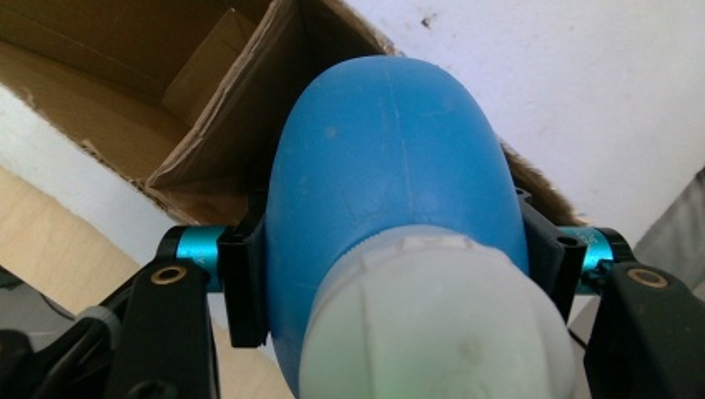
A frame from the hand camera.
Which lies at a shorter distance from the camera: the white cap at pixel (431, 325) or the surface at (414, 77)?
The white cap at pixel (431, 325).
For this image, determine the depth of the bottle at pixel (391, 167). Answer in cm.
Approximately 7.8 centimeters.
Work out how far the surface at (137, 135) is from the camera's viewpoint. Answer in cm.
Approximately 17.6 centimeters.
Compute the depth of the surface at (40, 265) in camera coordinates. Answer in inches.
Approximately 12.6 inches.
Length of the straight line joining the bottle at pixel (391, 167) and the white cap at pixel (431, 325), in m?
Approximately 0.036 meters.
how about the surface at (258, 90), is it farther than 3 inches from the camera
Yep.
